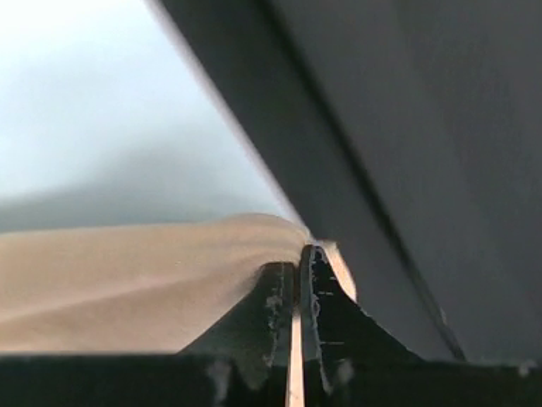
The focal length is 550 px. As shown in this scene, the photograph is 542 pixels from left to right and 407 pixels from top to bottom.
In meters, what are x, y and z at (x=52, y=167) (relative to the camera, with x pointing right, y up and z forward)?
(-0.072, 0.012, 0.183)

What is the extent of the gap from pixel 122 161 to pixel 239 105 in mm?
44

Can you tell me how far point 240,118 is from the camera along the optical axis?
0.180 meters

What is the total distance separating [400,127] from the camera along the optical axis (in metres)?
0.188

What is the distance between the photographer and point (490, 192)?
0.208 meters

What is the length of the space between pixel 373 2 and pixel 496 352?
182 millimetres

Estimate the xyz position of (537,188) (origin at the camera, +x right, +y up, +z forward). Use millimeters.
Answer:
(105, 6, 209)

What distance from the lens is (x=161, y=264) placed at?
0.201 m

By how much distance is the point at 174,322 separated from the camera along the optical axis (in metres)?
0.207

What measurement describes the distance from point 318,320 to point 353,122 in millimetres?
105

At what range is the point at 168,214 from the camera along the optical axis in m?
0.198

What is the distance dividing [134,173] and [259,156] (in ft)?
0.139

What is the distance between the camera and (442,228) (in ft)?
0.707

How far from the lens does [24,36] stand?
15.9cm

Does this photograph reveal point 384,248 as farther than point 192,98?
Yes

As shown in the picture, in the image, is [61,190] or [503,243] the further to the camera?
[503,243]

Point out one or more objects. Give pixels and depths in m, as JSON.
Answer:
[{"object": "black rail", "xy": [271, 108], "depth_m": 0.178}]

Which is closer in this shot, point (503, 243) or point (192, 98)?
point (192, 98)
